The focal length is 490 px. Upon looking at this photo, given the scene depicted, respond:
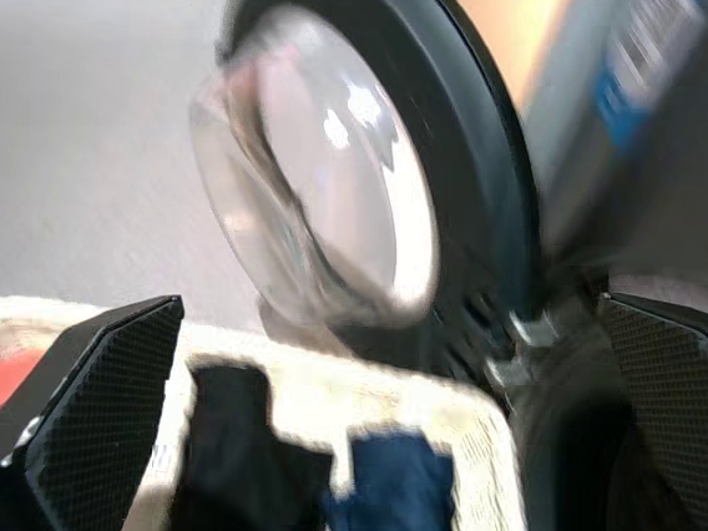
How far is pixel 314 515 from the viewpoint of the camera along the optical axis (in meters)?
0.396

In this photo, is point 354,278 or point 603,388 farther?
point 354,278

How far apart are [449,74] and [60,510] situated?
288 millimetres

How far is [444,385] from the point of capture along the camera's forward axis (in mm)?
423

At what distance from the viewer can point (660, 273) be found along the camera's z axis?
0.229 meters

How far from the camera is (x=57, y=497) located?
0.063 metres

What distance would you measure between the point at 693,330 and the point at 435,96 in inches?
9.84

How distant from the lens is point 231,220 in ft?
1.727

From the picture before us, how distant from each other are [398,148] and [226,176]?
225 millimetres

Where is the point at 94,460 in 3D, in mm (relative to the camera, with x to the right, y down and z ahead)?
(-39, 29, 71)

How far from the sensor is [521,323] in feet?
1.121

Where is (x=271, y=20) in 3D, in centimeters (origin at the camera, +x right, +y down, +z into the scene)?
(-6.9, -20.4, 40.3)

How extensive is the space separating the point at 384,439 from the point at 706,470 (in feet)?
1.198

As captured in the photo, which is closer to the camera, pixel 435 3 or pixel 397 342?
pixel 435 3

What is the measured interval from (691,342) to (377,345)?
1.299 feet

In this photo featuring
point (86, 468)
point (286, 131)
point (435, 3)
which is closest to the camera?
point (86, 468)

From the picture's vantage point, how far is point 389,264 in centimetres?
39.2

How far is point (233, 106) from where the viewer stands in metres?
0.436

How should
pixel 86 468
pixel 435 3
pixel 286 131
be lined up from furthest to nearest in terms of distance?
pixel 286 131
pixel 435 3
pixel 86 468

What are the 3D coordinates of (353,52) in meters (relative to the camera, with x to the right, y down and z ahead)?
(-0.001, -0.147, 0.337)

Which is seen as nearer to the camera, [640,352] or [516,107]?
[640,352]

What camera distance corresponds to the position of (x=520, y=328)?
34.4cm

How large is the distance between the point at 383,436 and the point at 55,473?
38.6 centimetres
